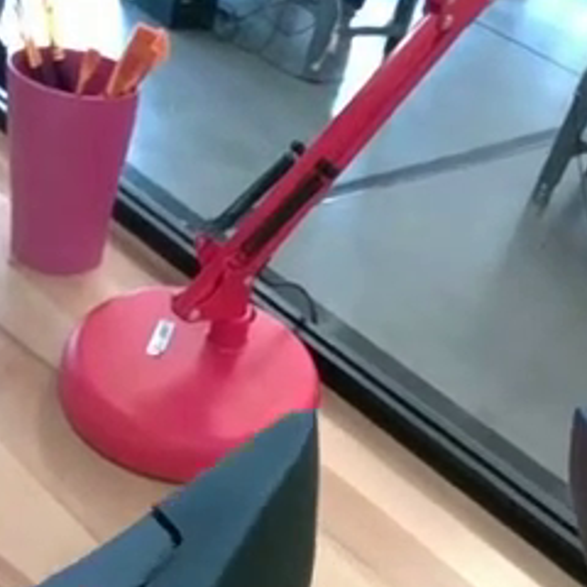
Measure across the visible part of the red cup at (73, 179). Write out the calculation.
True span ≈ 13.9 cm
Edges: (73, 52), (73, 272)
Span in pixels = 272 - 52 = 220 px
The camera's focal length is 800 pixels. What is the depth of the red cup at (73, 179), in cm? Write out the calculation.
Depth = focal length × true span / span in pixels = 800 × 13.9 / 220 = 50.5 cm
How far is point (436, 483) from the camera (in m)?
0.474
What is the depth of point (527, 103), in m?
4.087
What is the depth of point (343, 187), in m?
2.733
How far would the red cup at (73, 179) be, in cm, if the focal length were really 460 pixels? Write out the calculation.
Depth = focal length × true span / span in pixels = 460 × 13.9 / 220 = 29.1 cm
